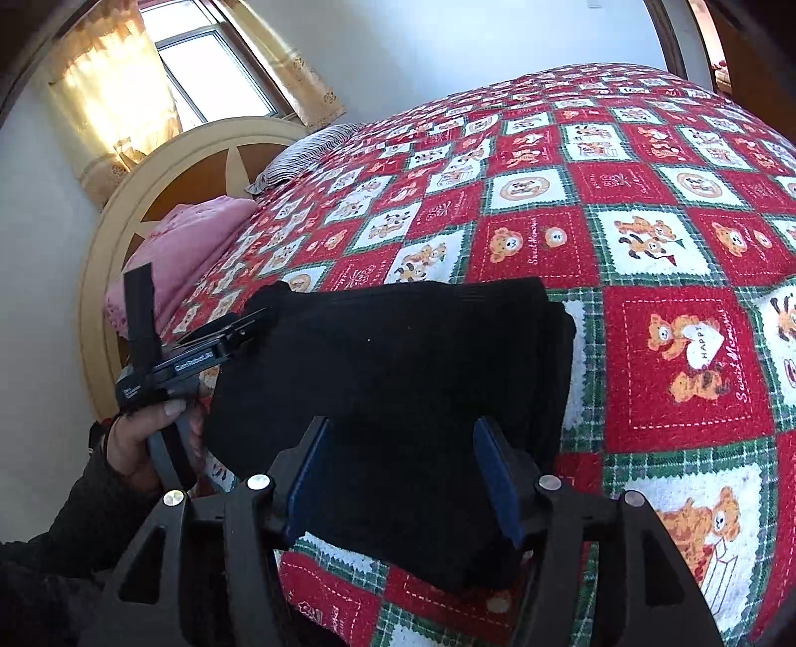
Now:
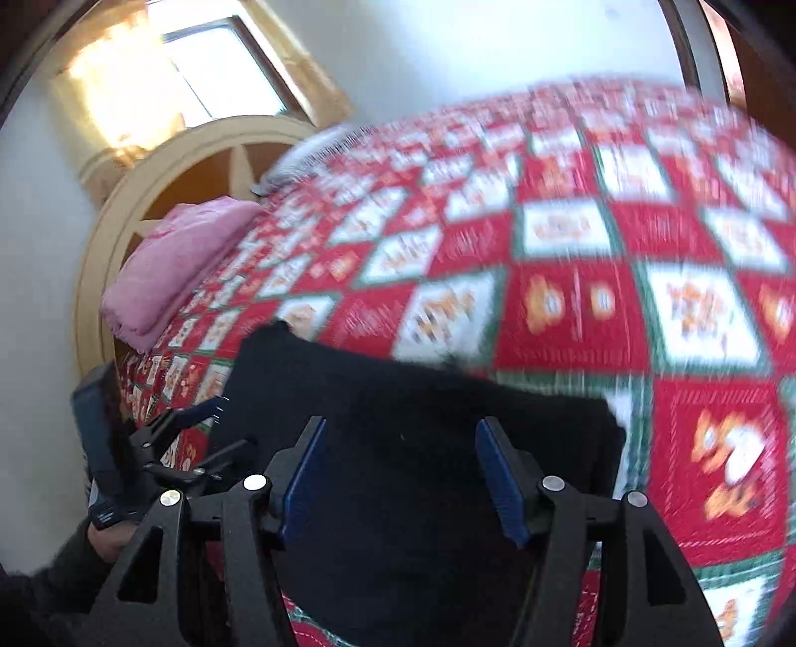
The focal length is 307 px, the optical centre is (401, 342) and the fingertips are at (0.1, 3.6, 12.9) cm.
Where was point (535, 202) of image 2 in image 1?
[503, 172]
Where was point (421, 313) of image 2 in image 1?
[402, 264]
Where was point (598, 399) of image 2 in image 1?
[550, 302]
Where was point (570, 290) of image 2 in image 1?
[528, 232]
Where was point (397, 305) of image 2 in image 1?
[381, 262]
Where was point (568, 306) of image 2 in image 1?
[525, 242]
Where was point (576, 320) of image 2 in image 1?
[532, 252]
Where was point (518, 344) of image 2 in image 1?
[481, 272]
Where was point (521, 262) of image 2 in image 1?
[487, 216]
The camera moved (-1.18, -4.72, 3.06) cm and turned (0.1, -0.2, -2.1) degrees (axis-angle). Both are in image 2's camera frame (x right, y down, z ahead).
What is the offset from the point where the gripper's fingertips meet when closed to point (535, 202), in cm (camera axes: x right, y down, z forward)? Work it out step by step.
Match in image 1: (503, 172)
Lens distortion: too large to triangulate
Depth ≈ 27.0 cm
Right of the camera ≈ 13.8 cm
Down from the camera ≈ -14.4 cm
Offset = (right, down, depth) - fingertips = (13.8, -14.4, 27.0) - (0.1, 3.6, 12.9) = (13.7, -18.0, 14.1) cm
Would the fingertips close on that exact spot? no
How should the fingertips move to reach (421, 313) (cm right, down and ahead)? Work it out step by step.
Match in image 1: (402, 264)
Lens distortion: small
With the camera's turn undone = (402, 264) rotated by (-0.1, 0.2, 2.1) degrees = (406, 265)
Parallax in y = 265 - 313 = -48 px
Pixels from centre = 265 - 342 = -77 px
Depth = (focal length · move down - pixels from centre · move ahead) / parallax = (307 · (-4.72) - (-77) · 3.06) / (-48) = (-1449.04 - (-235.62)) / (-48) = -1213.42 / (-48) = 25.3 cm
Right of the camera = (x - centre x) · depth / focal length = (421 - 401) · 25.3 / 307 = 1.6 cm
Down from the camera = (y - centre y) · depth / focal length = (313 - 342) · 25.3 / 307 = -2.4 cm
Offset = (right, down, depth) - fingertips = (1.6, -2.4, 25.3) - (0.1, 3.6, 12.9) = (1.5, -6.0, 12.4) cm
Would the fingertips close on that exact spot? no
